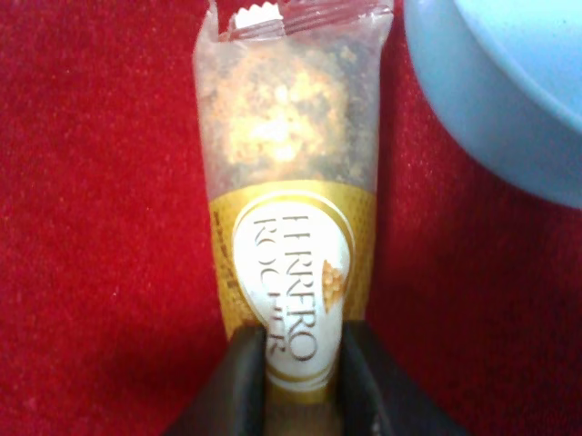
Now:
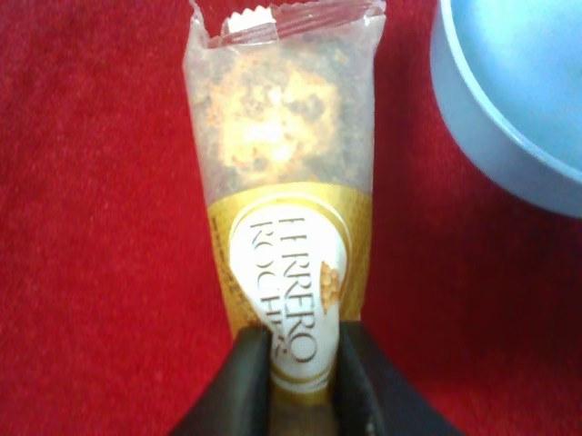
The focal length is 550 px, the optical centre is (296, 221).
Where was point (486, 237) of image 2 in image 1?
[469, 231]
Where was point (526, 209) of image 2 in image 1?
[518, 197]
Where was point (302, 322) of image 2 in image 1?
moved
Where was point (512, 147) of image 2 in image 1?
[521, 100]
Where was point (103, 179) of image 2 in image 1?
out of view
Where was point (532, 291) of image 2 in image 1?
[523, 300]
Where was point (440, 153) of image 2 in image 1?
[415, 123]
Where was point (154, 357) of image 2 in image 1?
[27, 375]
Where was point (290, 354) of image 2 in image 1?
moved
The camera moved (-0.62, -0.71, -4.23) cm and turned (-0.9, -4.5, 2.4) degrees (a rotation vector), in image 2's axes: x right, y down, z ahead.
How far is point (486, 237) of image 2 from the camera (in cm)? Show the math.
Match in image 1: (469, 231)
Lens distortion: small
Without the rotation = (469, 231) rotated by (0.9, 4.5, -2.4) degrees = (518, 214)
Shift in x = 518 - 486 = 32 px
Pixels from centre = 518 - 296 = 222 px
Depth = (focal length × move right - pixels from centre × move ahead) / shift = (550 × (-0.62) - 222 × (-4.23)) / 32 = (-341 - (-939.06)) / 32 = 598.06 / 32 = 18.7 cm
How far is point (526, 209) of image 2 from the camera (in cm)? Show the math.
Match in image 1: (518, 197)
Lens distortion: small
Without the rotation = (518, 197) rotated by (0.9, 4.5, -2.4) degrees = (569, 177)
Shift in x = 569 - 526 = 43 px
Pixels from centre = 569 - 296 = 273 px
Depth = (focal length × move right - pixels from centre × move ahead) / shift = (550 × (-0.62) - 273 × (-4.23)) / 43 = (-341 - (-1154.79)) / 43 = 813.79 / 43 = 18.9 cm
